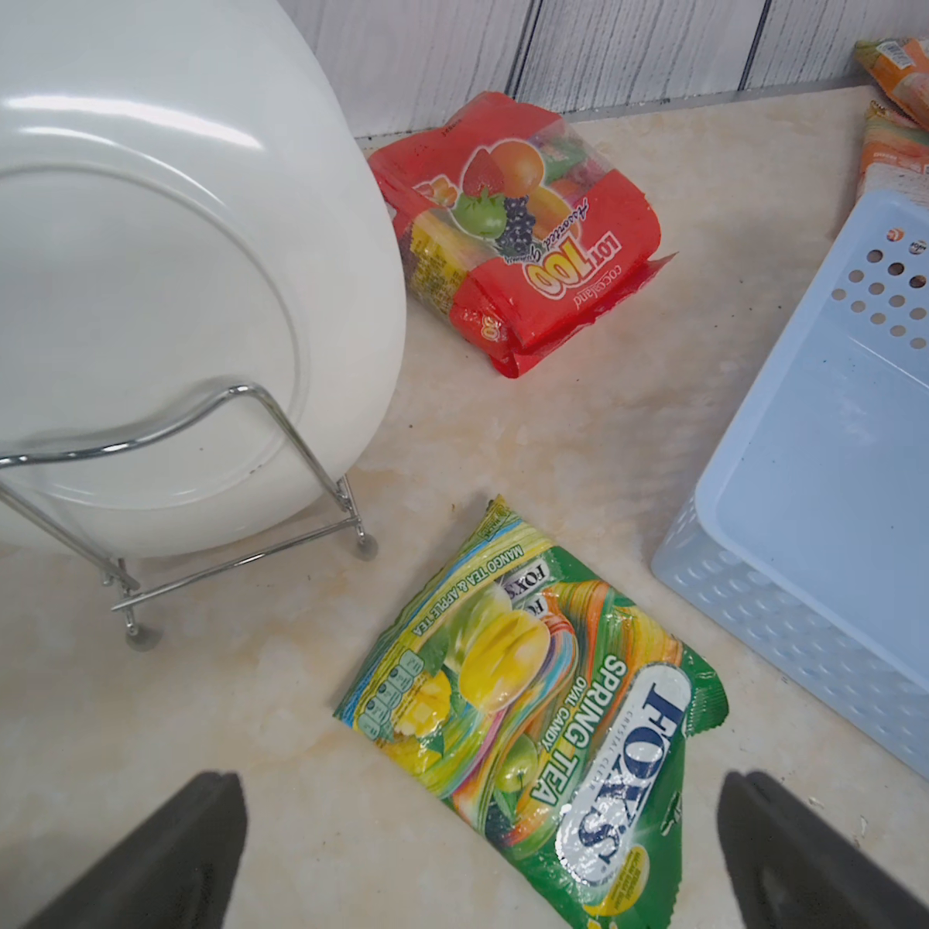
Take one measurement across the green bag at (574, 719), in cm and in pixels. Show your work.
Real size ≈ 12.4 cm
Opposite edges: (479, 834), (655, 623)
Size in pixels = √((655 - 479)² + (834 - 623)²) = 275 px
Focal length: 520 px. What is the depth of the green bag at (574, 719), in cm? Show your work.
Distance from the camera = focal length × real size / size in pixels = 520 × 12.4 / 275 = 23.4 cm
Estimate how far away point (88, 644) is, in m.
0.249
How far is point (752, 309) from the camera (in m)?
0.362
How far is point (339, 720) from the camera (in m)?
0.250
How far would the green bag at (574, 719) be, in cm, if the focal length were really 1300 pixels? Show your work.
Distance from the camera = focal length × real size / size in pixels = 1300 × 12.4 / 275 = 58.6 cm
